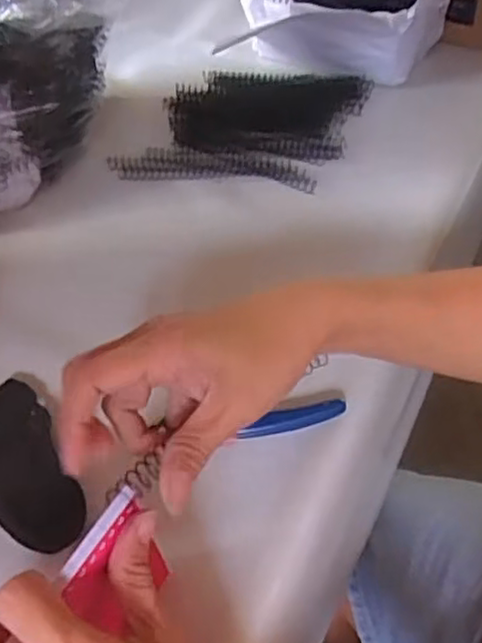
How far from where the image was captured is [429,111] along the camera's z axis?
0.63 metres

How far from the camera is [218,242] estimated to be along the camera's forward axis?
528 millimetres

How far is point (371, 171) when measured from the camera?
0.57 meters

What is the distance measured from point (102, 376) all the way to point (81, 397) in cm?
1.3

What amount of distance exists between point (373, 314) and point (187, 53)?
19.65 inches

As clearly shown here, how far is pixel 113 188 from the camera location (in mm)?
588

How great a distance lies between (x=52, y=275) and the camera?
0.52 m

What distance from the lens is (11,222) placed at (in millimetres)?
569

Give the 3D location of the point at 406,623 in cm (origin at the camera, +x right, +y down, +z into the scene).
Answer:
(11.6, 21.1, 49.0)

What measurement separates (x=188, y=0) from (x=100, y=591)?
0.75m

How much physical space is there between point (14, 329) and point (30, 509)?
15.0 cm

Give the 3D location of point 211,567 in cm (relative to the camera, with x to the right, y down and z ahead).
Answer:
(-1.5, 12.6, 35.9)

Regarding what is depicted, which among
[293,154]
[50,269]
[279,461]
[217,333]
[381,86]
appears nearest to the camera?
[217,333]

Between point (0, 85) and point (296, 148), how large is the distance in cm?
24.6

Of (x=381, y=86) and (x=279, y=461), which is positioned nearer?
(x=279, y=461)

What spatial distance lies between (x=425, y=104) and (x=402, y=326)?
36.9cm

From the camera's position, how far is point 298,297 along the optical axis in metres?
0.33

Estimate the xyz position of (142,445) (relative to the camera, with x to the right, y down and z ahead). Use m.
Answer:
(-0.047, 0.059, 0.333)

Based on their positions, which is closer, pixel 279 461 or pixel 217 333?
pixel 217 333

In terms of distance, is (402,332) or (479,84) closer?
(402,332)

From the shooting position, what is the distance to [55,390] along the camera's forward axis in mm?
445

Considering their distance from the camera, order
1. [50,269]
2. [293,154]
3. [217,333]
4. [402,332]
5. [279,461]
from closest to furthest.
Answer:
[217,333] → [402,332] → [279,461] → [50,269] → [293,154]

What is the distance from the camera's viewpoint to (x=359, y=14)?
1.886 ft
